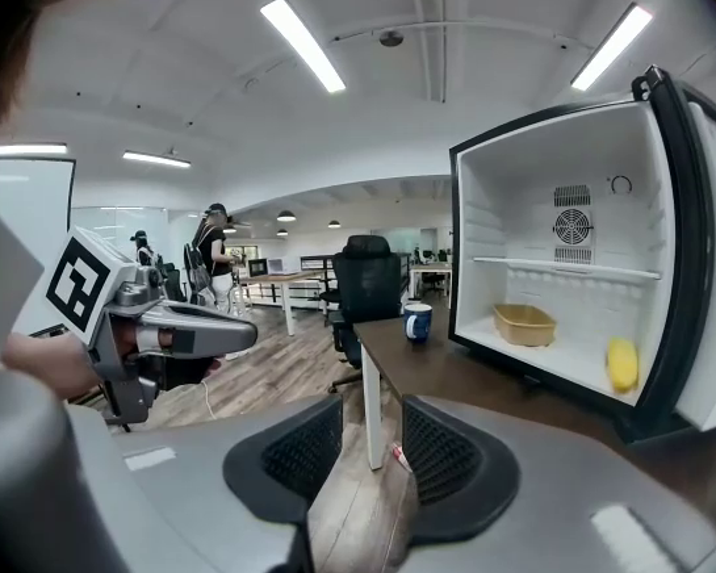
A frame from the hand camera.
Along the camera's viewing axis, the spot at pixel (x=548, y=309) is 1.2 ft out.
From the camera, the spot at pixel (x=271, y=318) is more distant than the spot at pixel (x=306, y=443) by 10.7 ft.
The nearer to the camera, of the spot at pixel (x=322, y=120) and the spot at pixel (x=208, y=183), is the spot at pixel (x=322, y=120).
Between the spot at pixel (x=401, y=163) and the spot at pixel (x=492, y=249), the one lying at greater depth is the spot at pixel (x=401, y=163).
